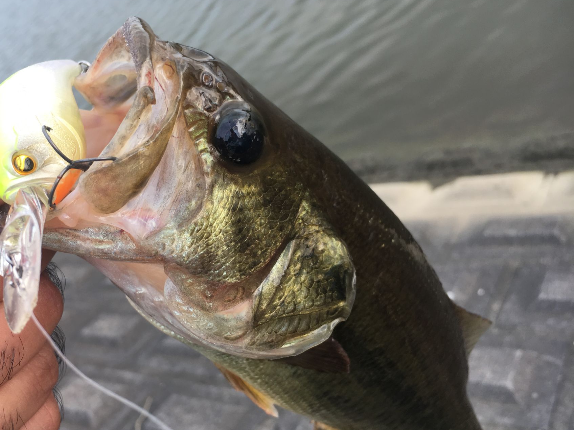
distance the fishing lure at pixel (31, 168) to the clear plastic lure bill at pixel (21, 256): 0.03 m
